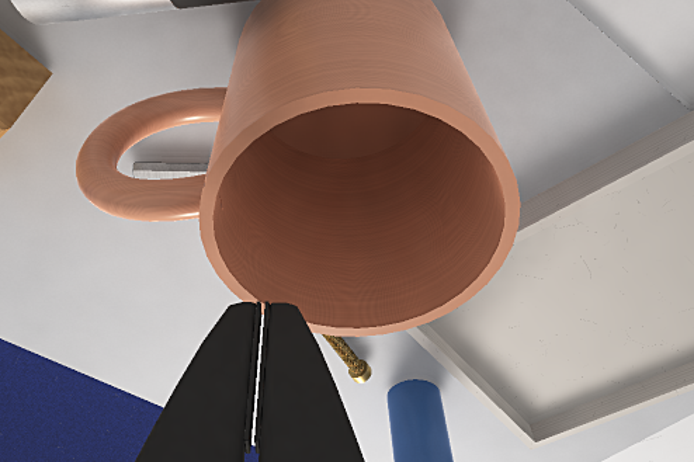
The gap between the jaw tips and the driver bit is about 9.5 cm.
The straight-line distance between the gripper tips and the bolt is 14.7 cm.
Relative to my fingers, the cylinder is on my right.
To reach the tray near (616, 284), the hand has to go right.
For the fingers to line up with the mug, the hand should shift 1.7 cm right.
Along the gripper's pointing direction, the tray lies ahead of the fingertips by 8.2 cm.
